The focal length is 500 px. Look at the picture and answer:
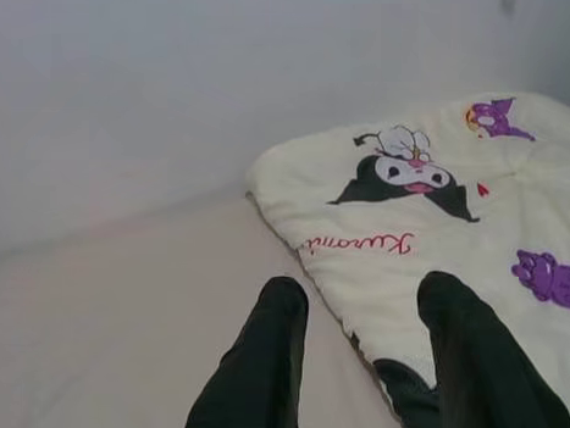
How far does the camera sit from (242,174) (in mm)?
876

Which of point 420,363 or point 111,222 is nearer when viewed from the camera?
point 420,363

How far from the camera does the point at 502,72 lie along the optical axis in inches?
36.58

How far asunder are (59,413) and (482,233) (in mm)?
552

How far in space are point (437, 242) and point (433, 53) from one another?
402 mm

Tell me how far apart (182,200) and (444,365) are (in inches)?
31.77

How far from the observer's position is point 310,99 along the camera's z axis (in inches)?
33.03

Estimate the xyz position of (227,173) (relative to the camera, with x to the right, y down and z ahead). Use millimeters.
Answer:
(-97, -68, 866)

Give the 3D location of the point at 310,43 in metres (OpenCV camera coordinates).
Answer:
(0.041, -0.271, 0.793)

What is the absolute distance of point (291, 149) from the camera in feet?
2.706

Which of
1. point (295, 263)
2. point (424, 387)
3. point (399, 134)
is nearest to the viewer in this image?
point (424, 387)

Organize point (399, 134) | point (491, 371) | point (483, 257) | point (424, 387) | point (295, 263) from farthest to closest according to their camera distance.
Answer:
1. point (399, 134)
2. point (295, 263)
3. point (483, 257)
4. point (424, 387)
5. point (491, 371)

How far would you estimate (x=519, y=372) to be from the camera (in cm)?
7.1

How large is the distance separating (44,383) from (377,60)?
0.679 metres

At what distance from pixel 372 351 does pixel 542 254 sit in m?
0.260

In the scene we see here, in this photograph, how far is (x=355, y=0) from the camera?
0.782m

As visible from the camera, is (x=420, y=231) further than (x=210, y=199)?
No

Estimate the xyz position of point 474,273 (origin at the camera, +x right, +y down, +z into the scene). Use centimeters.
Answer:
(22.6, 7.2, 58.1)

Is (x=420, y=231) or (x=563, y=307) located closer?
(x=563, y=307)

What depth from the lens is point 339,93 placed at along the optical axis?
850 millimetres

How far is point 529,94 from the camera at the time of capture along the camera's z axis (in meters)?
0.898

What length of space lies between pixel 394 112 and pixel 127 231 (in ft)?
1.659

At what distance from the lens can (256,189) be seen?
0.820 meters
